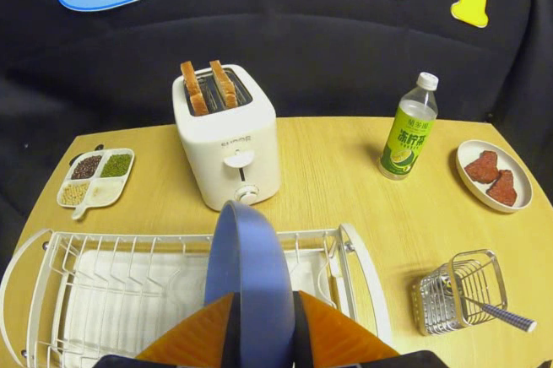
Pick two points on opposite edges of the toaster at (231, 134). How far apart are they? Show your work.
Real size ≈ 11.3 cm
Endpoints: (182, 144), (276, 127)
Apparent size = √((276 - 182)² + (144 - 127)²) = 96 px
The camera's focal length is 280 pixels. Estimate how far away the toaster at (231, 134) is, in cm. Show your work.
Depth = focal length · real size / apparent size = 280 · 11.3 / 96 = 33.0 cm
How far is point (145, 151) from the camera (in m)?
0.519
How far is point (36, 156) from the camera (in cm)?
58.7
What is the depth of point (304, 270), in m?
0.331
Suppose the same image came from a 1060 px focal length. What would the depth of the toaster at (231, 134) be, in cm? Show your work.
Depth = focal length · real size / apparent size = 1060 · 11.3 / 96 = 124.8 cm
